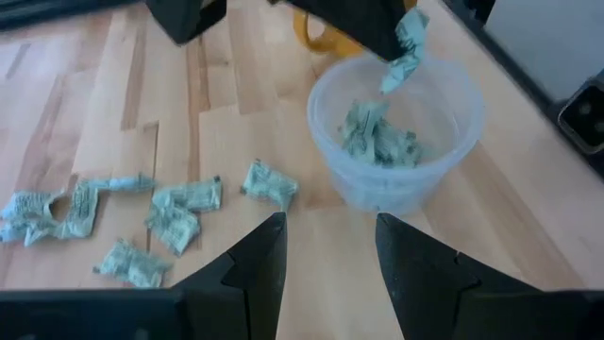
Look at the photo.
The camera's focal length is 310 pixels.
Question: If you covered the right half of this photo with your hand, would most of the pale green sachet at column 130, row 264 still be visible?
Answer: yes

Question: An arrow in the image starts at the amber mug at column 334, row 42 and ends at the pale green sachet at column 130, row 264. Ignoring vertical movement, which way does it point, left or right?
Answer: left

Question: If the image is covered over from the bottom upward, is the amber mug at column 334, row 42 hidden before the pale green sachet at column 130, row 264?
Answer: no

